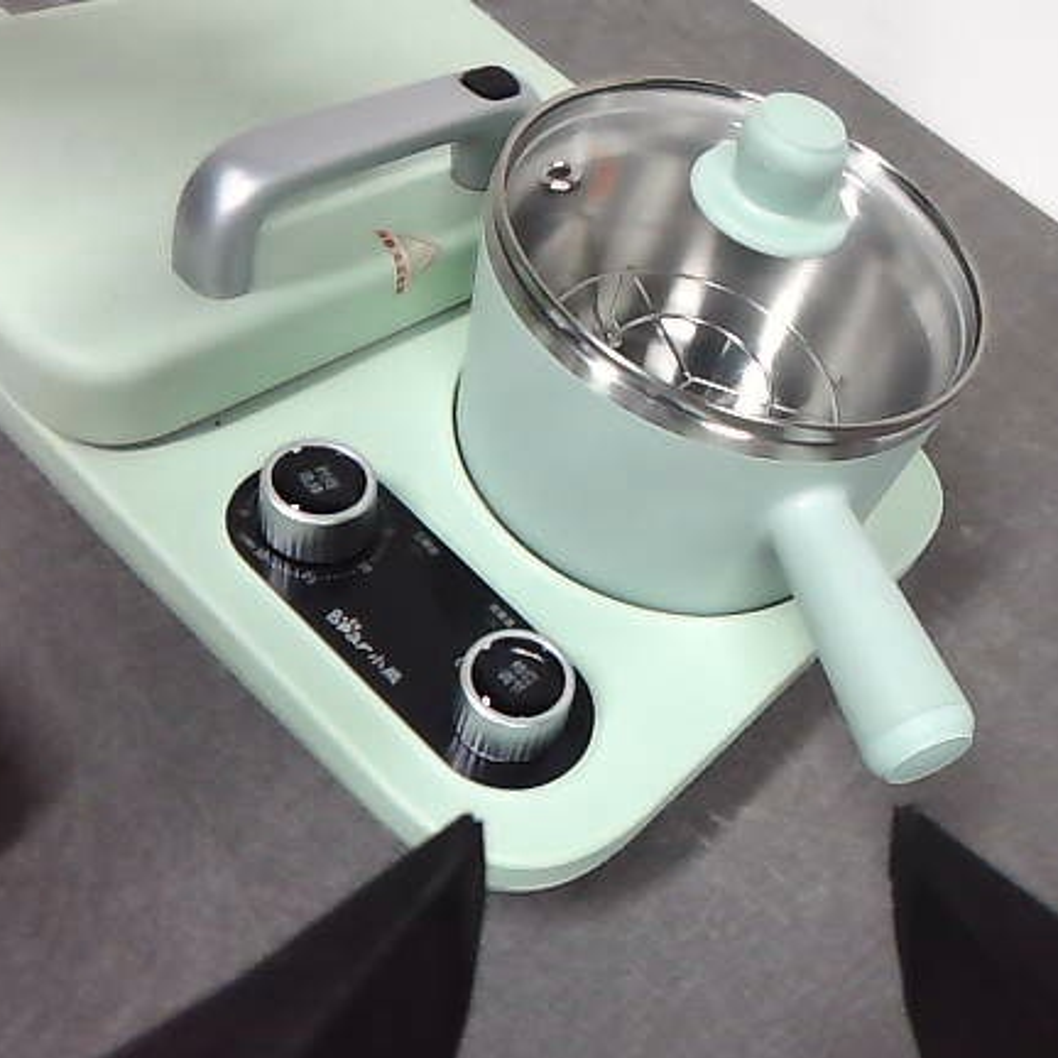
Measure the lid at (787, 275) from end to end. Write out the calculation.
Real size ~ 15.6 cm
Edges: (488, 232), (980, 304)
Apparent size = sqrt((980 - 488)**2 + (304 - 232)**2) = 497 px
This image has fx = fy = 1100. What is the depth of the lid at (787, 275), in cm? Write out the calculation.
Depth = focal length * real size / apparent size = 1100 * 15.6 / 497 = 34.5 cm
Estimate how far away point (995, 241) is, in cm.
66.9
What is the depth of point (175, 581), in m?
0.32
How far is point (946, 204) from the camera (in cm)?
67.8
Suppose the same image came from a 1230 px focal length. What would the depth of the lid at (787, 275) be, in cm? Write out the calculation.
Depth = focal length * real size / apparent size = 1230 * 15.6 / 497 = 38.6 cm
